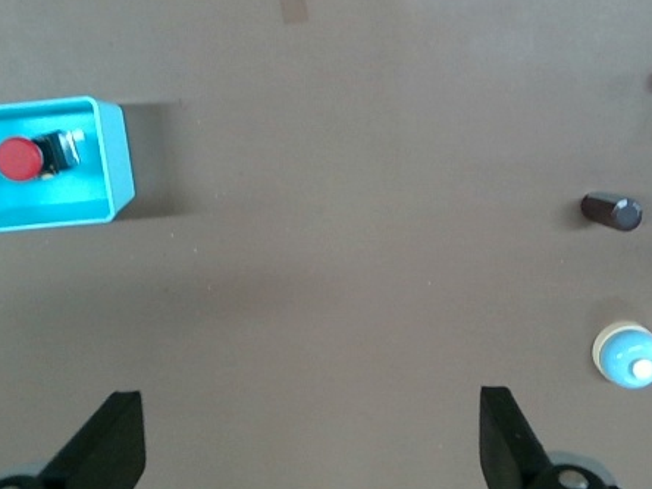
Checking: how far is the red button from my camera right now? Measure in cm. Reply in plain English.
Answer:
It's roughly 47.4 cm from the lens.
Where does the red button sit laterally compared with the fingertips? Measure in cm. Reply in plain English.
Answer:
Best guess: 26.9 cm left.
